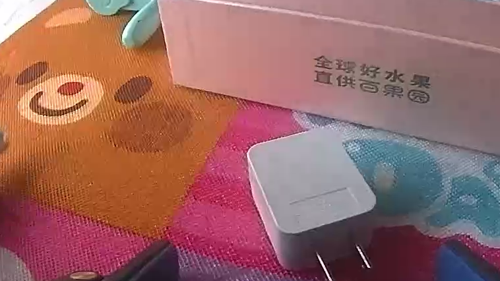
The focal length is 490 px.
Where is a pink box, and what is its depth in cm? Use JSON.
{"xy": [452, 67], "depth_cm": 18.1}
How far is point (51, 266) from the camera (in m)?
0.158
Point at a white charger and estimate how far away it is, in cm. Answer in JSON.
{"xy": [312, 198], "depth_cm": 15.6}
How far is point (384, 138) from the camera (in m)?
0.211
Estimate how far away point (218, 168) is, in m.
0.198
